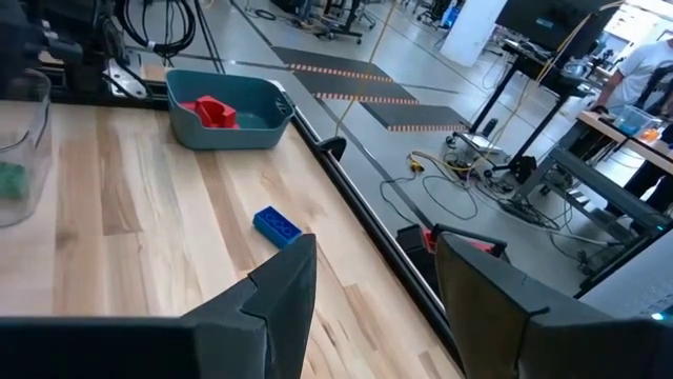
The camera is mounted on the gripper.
Please determine how far apart the blue block seen at (x=276, y=225) and the spot at pixel (x=201, y=278) are.
A: 0.4 ft
B: 0.3 ft
A
Estimate how far from the lens the blue block seen at (x=276, y=225) is.
A: 1.6 ft
B: 0.5 ft
C: 0.9 ft
D: 2.8 ft
A
Depth comparison between the spot at pixel (x=243, y=25) and the spot at pixel (x=644, y=171): which is farther?
A: the spot at pixel (x=644, y=171)
B: the spot at pixel (x=243, y=25)
B
Compare the depth of the spot at pixel (x=619, y=163) and the spot at pixel (x=287, y=131). Which is farther?
A: the spot at pixel (x=287, y=131)
B: the spot at pixel (x=619, y=163)
B
Tell me if the spot at pixel (x=311, y=61) is farther away than the spot at pixel (x=201, y=278).
A: Yes
B: No
A
how far apart the spot at pixel (x=644, y=171) and the spot at pixel (x=287, y=131)
A: 10.5 ft
B: 6.7 ft
A
More than 7 ft between the camera and the spot at pixel (x=482, y=212)?
A: Yes
B: No
A
how far between the spot at pixel (x=311, y=61) and the spot at pixel (x=619, y=163)
A: 2.8 ft
B: 10.8 ft
C: 5.5 ft
D: 1.4 ft
B
